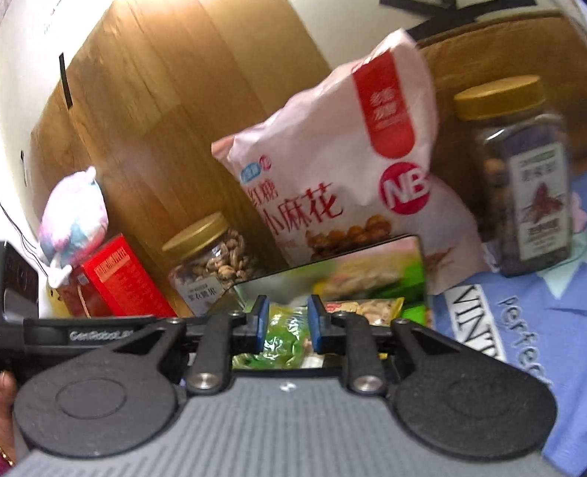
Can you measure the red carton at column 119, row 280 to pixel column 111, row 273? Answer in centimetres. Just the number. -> 1.7
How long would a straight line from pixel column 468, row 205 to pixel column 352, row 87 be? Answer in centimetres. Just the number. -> 15.0
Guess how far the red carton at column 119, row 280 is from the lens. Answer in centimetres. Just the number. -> 35.3
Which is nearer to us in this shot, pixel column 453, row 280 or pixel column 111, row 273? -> pixel column 453, row 280
